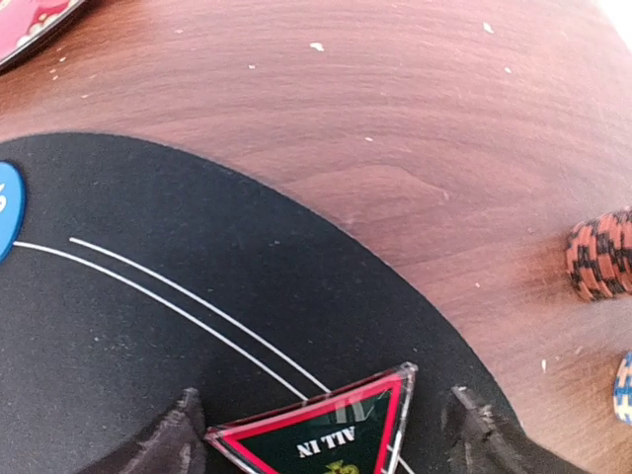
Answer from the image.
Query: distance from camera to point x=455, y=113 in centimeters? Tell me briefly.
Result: Point x=455, y=113 is at a depth of 13.7 cm.
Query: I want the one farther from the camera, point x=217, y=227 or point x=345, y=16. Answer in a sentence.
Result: Of point x=217, y=227 and point x=345, y=16, the one sitting further away is point x=345, y=16.
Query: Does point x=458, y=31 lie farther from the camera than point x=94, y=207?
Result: Yes
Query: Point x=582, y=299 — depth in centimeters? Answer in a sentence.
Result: From the viewpoint of this photo, point x=582, y=299 is 12.1 cm away.
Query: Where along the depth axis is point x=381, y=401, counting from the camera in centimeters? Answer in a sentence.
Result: From the look of it, point x=381, y=401 is 9.6 cm from the camera.
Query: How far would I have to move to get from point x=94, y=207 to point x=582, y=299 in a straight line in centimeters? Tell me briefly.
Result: Straight-line distance, point x=94, y=207 to point x=582, y=299: 21.2 cm.
